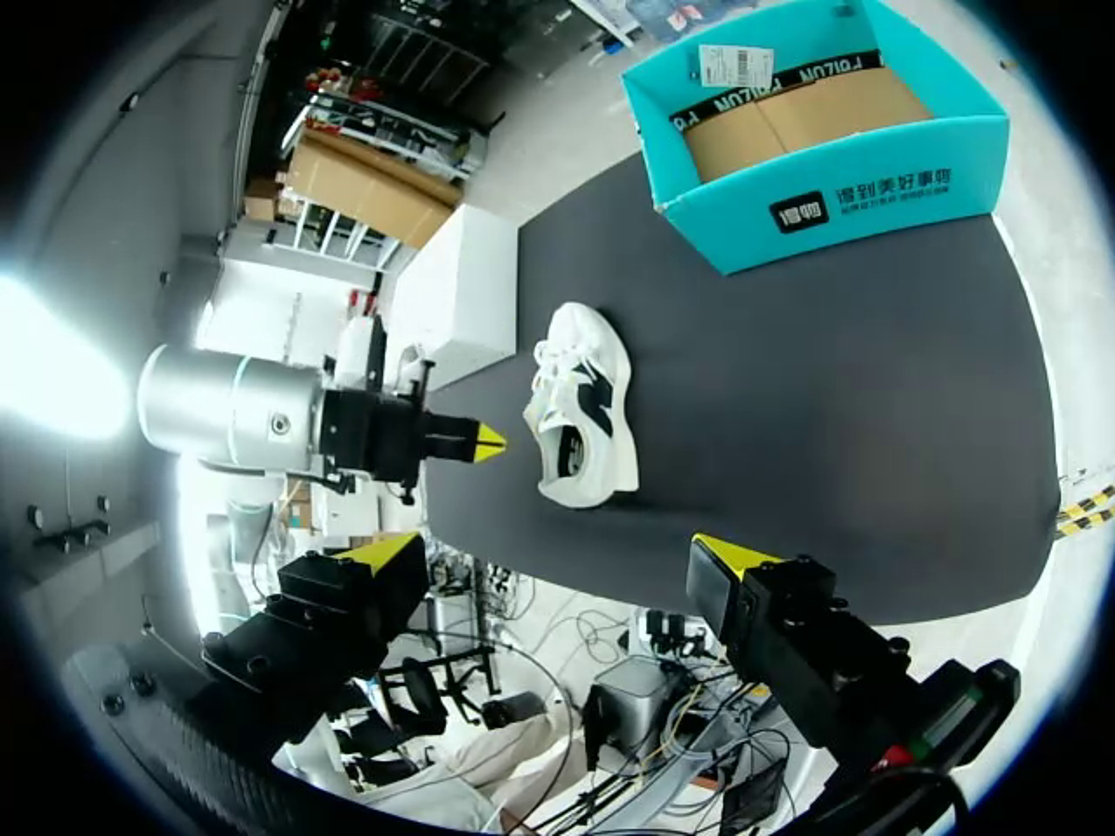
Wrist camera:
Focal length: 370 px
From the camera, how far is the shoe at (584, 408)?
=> About 44 cm.
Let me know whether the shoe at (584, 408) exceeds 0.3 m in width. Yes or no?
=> no
